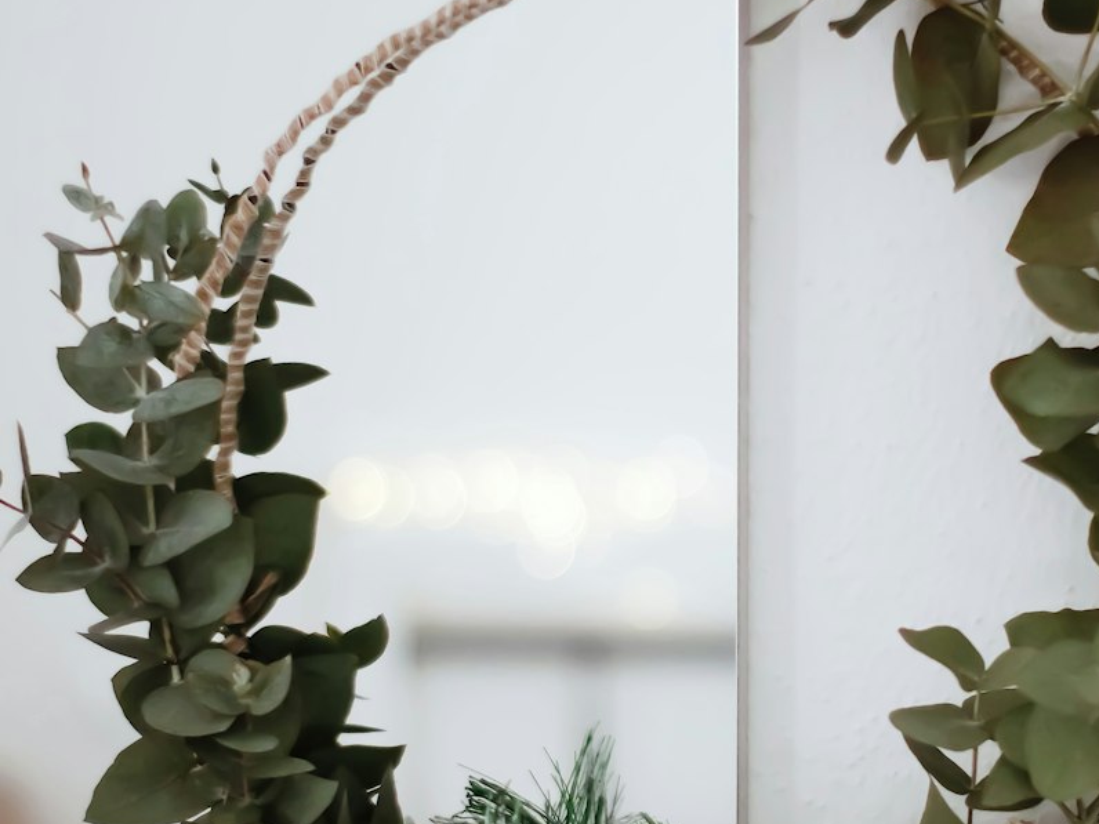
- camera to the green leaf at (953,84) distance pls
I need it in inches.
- Around 19.6 inches.
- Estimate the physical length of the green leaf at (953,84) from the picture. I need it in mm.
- Around 45 millimetres.
